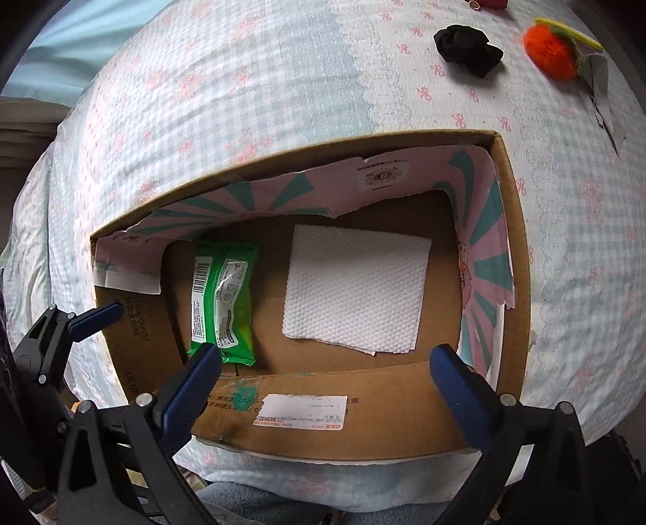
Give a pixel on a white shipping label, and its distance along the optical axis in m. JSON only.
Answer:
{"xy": [301, 412], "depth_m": 0.159}

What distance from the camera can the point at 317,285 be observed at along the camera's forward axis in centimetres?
20.7

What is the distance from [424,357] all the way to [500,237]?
13.2cm

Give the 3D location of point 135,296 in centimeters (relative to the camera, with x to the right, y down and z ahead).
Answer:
(-19.6, 2.1, 20.3)

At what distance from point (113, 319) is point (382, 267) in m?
0.23

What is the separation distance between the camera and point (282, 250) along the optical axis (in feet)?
0.69

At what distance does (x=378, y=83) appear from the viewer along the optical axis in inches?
6.82

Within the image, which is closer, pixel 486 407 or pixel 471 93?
pixel 486 407

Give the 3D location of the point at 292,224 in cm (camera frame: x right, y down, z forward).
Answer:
(-2.7, -4.3, 20.4)

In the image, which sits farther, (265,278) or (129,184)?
(129,184)

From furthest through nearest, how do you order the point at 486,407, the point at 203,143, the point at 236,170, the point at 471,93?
the point at 203,143, the point at 471,93, the point at 236,170, the point at 486,407

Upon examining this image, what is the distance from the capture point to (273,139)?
0.20m

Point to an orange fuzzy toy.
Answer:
(551, 51)

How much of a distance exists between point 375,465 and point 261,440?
16.7cm

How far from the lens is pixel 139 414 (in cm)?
5.6

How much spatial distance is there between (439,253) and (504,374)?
0.11 meters

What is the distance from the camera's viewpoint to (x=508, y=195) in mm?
85

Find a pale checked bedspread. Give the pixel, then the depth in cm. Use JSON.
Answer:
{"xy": [242, 93], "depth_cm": 20.2}

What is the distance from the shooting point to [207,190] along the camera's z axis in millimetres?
127

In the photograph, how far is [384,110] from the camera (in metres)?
0.18

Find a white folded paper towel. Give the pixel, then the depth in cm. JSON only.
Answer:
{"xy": [355, 289], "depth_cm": 19.9}
